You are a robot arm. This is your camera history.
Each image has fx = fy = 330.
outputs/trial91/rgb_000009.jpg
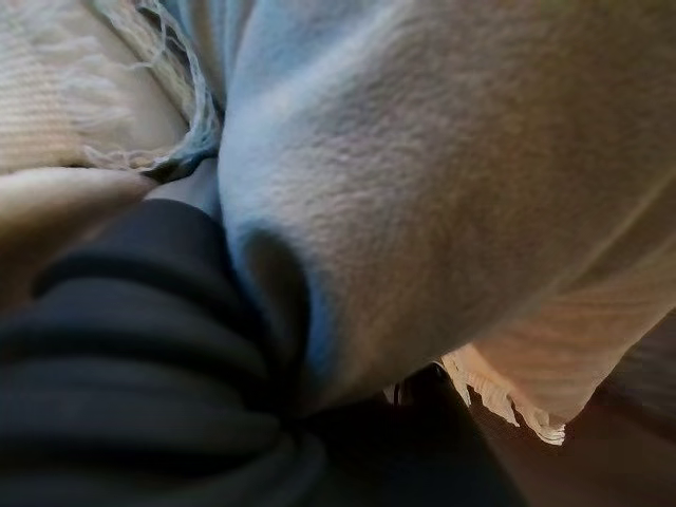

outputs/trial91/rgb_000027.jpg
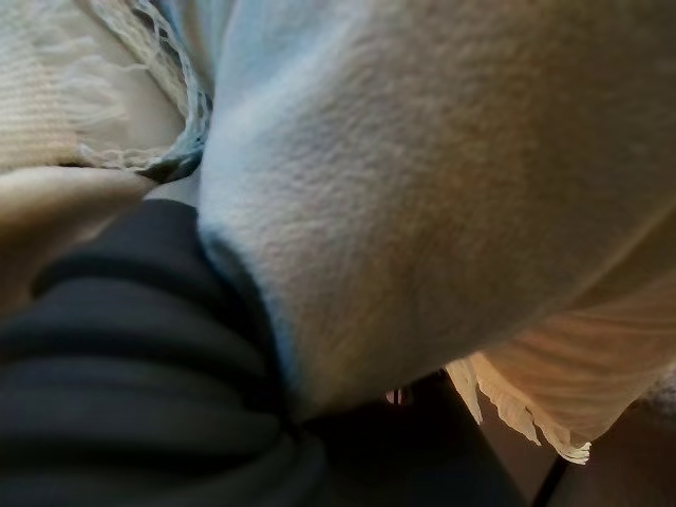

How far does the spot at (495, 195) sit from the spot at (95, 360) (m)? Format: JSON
{"value_m": 0.07}

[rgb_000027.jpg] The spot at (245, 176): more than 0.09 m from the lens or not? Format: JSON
{"value": false}

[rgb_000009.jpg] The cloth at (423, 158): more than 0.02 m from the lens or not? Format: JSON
{"value": true}

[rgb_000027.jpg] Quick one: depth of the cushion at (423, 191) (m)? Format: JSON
{"value_m": 0.06}

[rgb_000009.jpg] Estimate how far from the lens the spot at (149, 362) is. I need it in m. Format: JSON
{"value_m": 0.05}

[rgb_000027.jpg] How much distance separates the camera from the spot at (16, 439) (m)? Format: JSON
{"value_m": 0.04}

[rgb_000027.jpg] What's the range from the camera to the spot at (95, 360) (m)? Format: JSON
{"value_m": 0.05}

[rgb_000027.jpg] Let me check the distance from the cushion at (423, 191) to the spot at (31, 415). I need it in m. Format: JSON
{"value_m": 0.06}

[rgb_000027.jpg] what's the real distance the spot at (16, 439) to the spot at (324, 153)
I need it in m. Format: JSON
{"value_m": 0.06}

